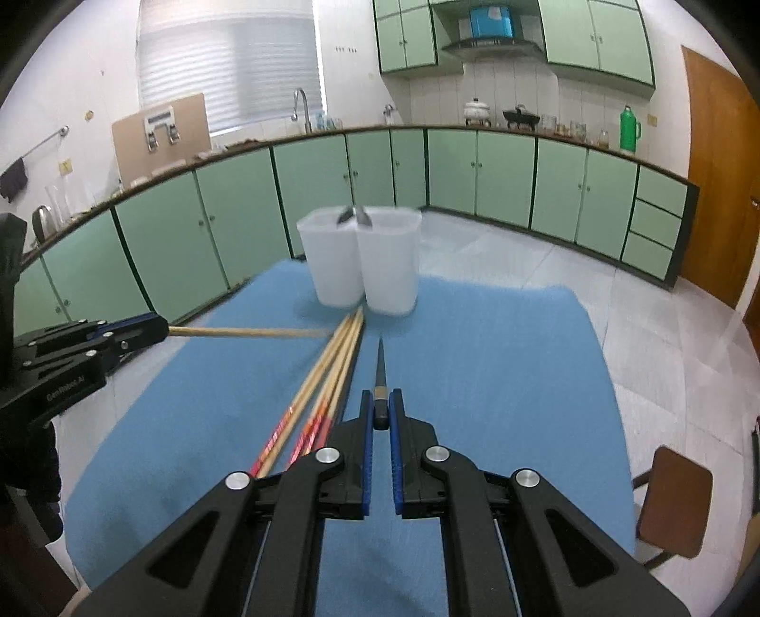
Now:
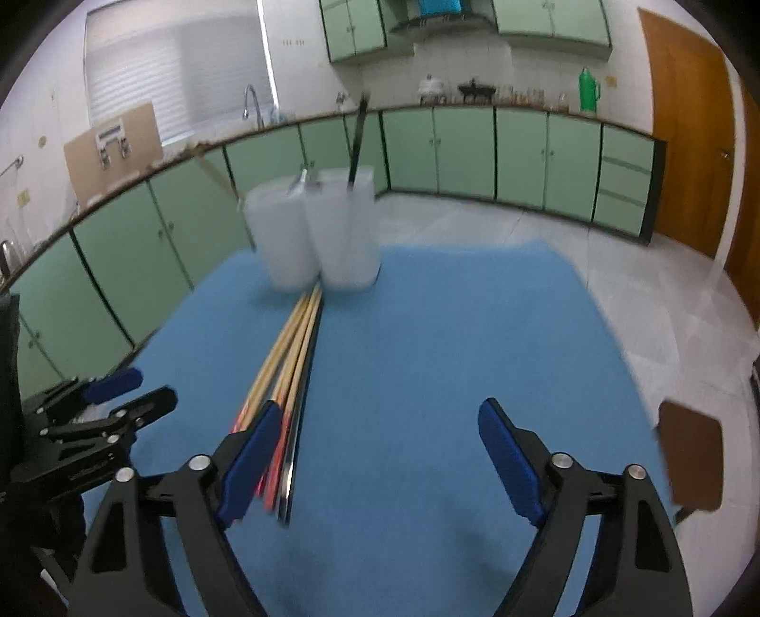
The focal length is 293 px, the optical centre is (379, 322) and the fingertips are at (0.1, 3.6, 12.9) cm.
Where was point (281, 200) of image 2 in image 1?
[335, 229]
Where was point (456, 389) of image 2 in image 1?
[468, 420]
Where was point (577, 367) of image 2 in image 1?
[575, 408]
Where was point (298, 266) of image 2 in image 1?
[345, 289]
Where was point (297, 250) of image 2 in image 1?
[345, 275]
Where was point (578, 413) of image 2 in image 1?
[567, 450]
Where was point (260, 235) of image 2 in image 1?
[311, 255]
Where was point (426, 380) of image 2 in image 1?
[446, 405]
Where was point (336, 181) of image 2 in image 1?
[390, 217]
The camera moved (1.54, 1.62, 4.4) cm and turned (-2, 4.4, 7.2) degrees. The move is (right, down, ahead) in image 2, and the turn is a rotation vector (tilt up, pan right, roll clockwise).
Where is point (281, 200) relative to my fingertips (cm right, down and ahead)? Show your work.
Match in image 1: (335, 229)
Lens distortion: too large to triangulate
Estimated depth ~ 26.4 cm
Right of the camera ~ -9.9 cm
Down from the camera ~ -12.3 cm
From the fingertips = (right, down, depth) - fingertips = (-9.9, -12.3, 26.4) - (0.1, 3.6, 12.9) = (-10.0, -15.9, 13.5) cm
Would the fingertips close on that exact spot? no
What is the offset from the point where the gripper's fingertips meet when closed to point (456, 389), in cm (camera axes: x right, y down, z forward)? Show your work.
Match in image 1: (468, 420)
Lens distortion: small
Without the rotation = (468, 420) rotated by (2, -4.4, -7.2) degrees = (454, 397)
Shift in y = 397 - 389 = 8 px, too small to triangulate
Estimated depth ~ 21.2 cm
Right of the camera ~ 5.8 cm
Down from the camera ~ 5.1 cm
From the fingertips = (right, down, depth) - fingertips = (5.8, 5.1, 21.2) - (0.1, 3.6, 12.9) = (5.7, 1.5, 8.3) cm
Would the fingertips close on that exact spot? no
